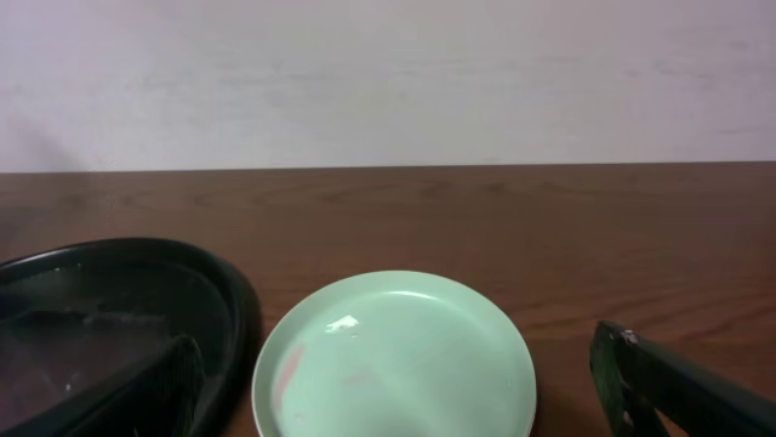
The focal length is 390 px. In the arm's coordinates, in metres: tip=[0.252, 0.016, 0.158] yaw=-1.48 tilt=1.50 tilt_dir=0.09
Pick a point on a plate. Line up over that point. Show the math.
Plate: at (394, 358)
Where the gripper would land: below the image
Gap right in the image ~ -0.001 m
Gap up in the image ~ 0.140 m
Image right, in the arm's axes = (cos(yaw), sin(yaw)) = (cos(-1.48), sin(-1.48)) = (0.091, -0.996)
Image up, in the arm's axes = (-sin(yaw), cos(yaw)) = (0.996, 0.091)
Move = gap right * image right + gap up * image up = -0.001 * (0.091, -0.996) + 0.140 * (0.996, 0.091) = (0.139, 0.014) m
New position = tip + move = (0.252, 0.016) + (0.139, 0.014) = (0.391, 0.030) m
Length of the move = sqrt(0.139**2 + 0.014**2) = 0.140 m
Lined up already (within 0.02 m)? 0.140 >= 0.02, so no
